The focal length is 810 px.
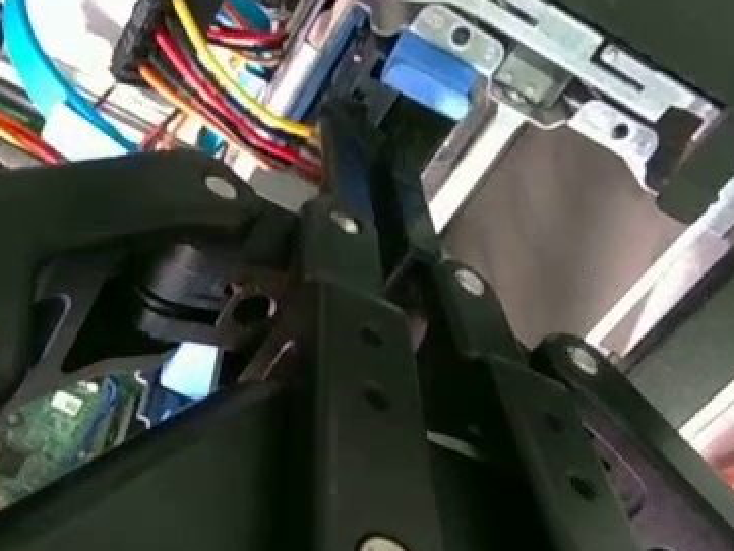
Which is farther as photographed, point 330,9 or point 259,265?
point 330,9

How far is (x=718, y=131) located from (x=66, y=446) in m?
0.35

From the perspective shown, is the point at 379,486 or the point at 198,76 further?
the point at 198,76

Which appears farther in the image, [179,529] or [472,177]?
[472,177]

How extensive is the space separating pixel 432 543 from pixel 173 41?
12.0 centimetres

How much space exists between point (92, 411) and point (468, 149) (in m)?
0.28

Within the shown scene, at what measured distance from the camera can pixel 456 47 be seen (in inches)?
5.66

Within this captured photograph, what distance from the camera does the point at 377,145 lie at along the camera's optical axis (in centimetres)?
15.6

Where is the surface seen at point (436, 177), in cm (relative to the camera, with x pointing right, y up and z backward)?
(1.4, 2.0, -16.5)

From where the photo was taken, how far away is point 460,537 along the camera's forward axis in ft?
0.28

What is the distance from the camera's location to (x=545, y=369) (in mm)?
119

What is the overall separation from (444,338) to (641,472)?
0.101ft

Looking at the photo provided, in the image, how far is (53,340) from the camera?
0.10 metres

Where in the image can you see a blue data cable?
(19,27)

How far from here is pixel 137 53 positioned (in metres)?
0.16

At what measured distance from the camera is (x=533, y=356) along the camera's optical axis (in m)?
0.12

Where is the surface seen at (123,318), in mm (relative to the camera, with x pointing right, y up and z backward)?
(-34, -6, -110)

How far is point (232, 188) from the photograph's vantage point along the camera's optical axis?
11.6 cm
